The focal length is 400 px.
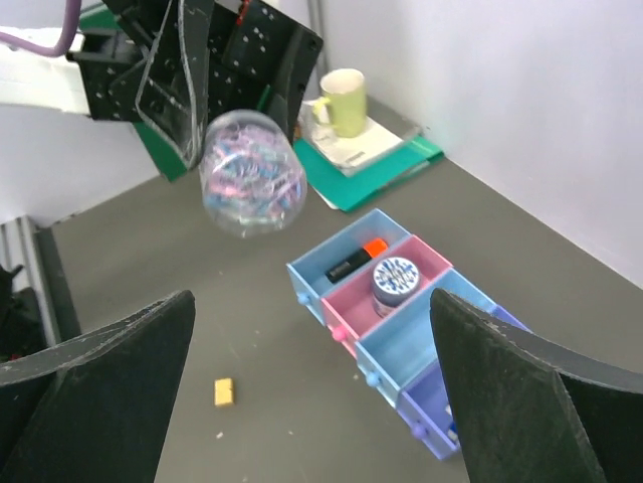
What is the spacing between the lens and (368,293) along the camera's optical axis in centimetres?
57.2

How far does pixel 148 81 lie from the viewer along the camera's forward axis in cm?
25.5

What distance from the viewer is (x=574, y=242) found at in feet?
2.00

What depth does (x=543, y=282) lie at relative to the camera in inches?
22.61

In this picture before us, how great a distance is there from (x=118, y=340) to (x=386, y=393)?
0.45 metres

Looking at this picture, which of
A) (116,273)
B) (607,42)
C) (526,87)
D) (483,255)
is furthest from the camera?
(116,273)

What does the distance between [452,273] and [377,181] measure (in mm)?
264

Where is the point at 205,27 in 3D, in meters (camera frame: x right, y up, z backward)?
(-0.070, 0.132, -0.237)

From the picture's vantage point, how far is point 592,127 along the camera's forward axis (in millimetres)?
502

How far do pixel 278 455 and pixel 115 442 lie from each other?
0.43 meters

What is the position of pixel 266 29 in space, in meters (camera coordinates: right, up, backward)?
(-0.039, 0.152, -0.277)

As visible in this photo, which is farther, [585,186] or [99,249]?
[99,249]

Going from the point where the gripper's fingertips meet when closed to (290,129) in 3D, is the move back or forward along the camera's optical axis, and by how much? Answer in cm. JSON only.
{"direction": "forward", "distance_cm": 13.3}

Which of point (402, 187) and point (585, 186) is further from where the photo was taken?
point (402, 187)

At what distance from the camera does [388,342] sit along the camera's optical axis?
53.6cm

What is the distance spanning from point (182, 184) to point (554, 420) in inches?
31.75

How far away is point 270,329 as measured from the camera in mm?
573

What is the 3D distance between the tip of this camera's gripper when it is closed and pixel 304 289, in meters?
0.39

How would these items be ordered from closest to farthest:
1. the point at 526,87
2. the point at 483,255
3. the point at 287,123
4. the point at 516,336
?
the point at 516,336 → the point at 287,123 → the point at 526,87 → the point at 483,255

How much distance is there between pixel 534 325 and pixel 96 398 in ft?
1.87

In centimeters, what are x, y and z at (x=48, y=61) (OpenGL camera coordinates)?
(-21.8, 14.6, -31.1)

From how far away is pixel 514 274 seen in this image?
0.59m

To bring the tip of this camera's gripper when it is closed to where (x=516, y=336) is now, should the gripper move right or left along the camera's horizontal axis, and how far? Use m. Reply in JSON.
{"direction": "right", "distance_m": 0.053}

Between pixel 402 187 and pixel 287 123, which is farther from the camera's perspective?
pixel 402 187

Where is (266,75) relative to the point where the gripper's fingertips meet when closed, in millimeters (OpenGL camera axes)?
(-37, 147, -146)

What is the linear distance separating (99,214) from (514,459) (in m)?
0.84

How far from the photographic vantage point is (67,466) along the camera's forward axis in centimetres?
7.4
